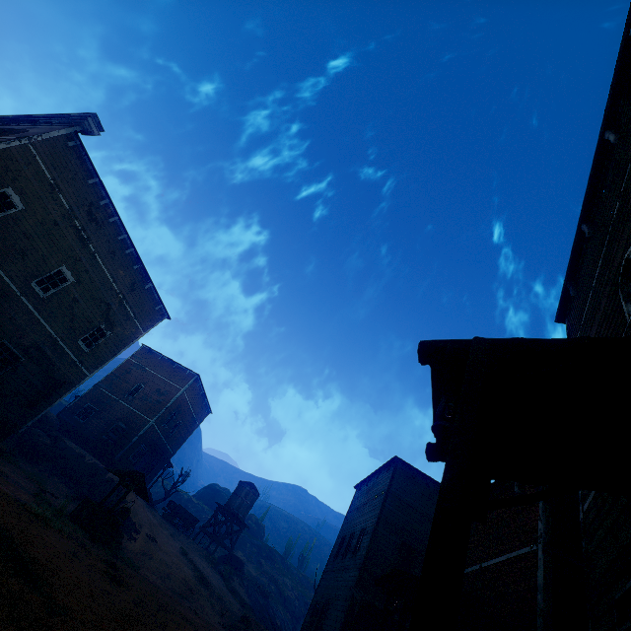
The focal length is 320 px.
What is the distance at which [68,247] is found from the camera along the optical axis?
649 inches

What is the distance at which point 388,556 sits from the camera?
54.1 feet

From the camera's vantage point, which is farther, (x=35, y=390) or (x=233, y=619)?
(x=233, y=619)

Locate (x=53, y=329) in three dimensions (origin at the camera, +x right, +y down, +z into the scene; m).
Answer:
(-13.94, 0.76, 16.80)

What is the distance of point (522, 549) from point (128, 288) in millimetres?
22074

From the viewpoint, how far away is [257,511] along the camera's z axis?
77.1 meters

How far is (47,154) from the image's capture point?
14.8m

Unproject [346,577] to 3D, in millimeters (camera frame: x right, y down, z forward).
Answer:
(1697, 14299, 17234)

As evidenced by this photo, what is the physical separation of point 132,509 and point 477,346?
24.4 meters

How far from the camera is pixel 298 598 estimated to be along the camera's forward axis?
36594 mm

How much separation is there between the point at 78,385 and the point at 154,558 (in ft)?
34.3

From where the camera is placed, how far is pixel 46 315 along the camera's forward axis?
16359 millimetres

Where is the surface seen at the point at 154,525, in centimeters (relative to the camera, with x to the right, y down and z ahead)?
(-1070, 1390, 2094)

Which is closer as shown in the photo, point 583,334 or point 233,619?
point 583,334

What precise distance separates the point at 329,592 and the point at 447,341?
72.0 feet

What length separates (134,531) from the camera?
1778 centimetres

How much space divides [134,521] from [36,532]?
15.6 metres

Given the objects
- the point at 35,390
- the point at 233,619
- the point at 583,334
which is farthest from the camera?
the point at 233,619

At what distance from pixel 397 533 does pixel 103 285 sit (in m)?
21.8

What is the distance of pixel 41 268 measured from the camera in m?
15.7

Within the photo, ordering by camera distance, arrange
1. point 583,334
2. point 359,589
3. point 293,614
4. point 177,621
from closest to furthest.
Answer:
1. point 583,334
2. point 177,621
3. point 359,589
4. point 293,614

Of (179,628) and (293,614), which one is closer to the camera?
(179,628)

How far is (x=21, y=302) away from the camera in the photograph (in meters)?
15.3
